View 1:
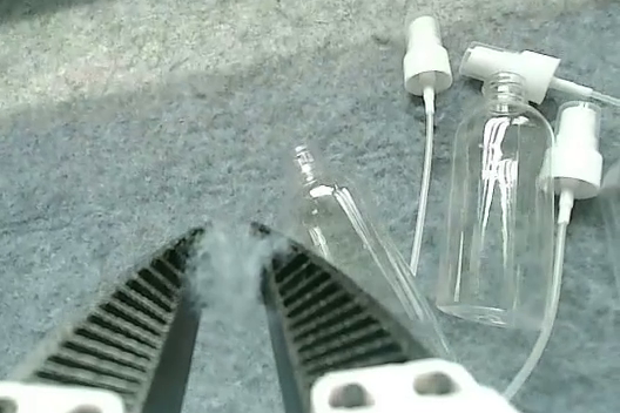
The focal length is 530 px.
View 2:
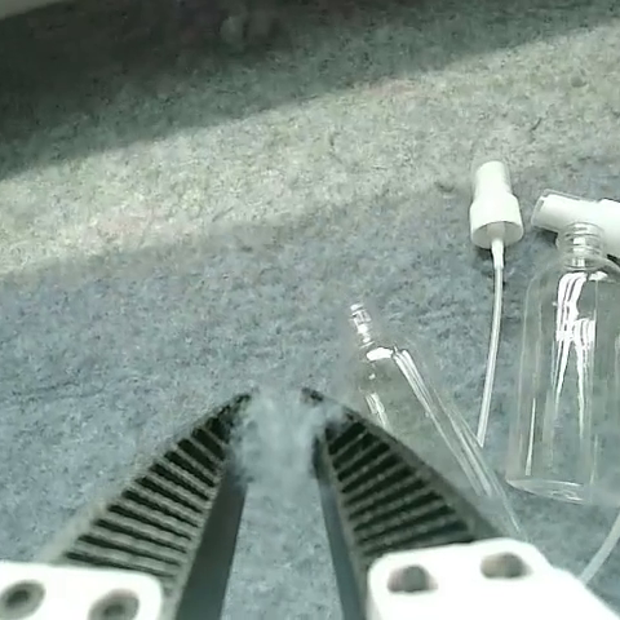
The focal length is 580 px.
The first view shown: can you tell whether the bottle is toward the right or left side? right
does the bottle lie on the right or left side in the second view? right
